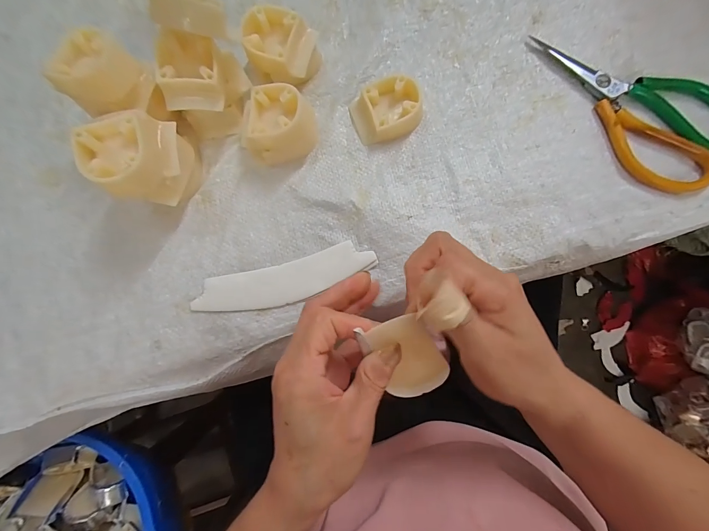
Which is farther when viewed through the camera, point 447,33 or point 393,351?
point 447,33

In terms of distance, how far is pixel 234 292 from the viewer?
10.73 inches

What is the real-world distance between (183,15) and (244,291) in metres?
0.208

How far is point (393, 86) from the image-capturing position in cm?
27.9

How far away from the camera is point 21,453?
28.1cm

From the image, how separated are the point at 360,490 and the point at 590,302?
3.225 feet

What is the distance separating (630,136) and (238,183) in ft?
1.147

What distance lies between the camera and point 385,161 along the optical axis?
0.288 m

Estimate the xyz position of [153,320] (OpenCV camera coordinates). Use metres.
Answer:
(-0.172, 0.047, 0.270)

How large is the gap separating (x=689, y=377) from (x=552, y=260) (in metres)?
0.913

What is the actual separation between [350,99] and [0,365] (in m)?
0.378

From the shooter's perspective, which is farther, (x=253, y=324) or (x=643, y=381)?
(x=643, y=381)

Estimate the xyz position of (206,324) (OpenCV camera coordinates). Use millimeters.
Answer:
(-126, 50, 270)

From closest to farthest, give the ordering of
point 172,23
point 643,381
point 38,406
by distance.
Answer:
1. point 172,23
2. point 38,406
3. point 643,381

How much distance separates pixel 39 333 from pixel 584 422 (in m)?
0.413

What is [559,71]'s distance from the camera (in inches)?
11.48

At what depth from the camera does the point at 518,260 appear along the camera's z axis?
0.271 meters

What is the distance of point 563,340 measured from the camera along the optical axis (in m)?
0.944

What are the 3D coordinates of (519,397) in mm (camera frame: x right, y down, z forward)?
(86, 69, 166)

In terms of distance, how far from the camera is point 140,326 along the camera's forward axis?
10.63 inches

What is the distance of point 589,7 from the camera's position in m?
0.306

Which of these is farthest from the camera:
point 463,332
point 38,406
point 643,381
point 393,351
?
point 643,381

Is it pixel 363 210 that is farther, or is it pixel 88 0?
pixel 88 0
